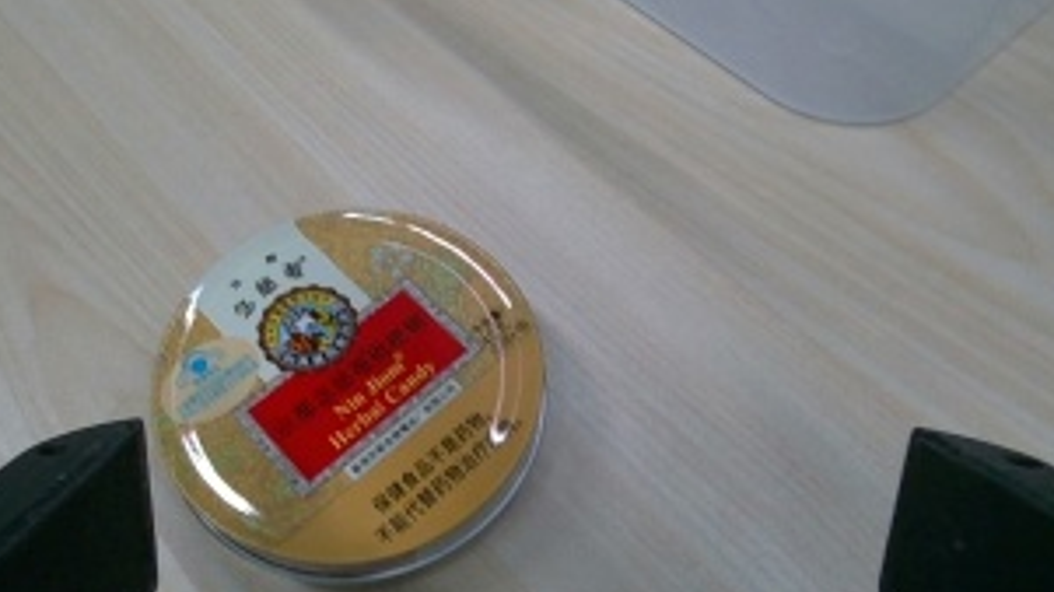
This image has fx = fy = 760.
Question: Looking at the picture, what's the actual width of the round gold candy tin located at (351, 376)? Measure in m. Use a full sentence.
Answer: The width of the round gold candy tin located at (351, 376) is 0.068m.

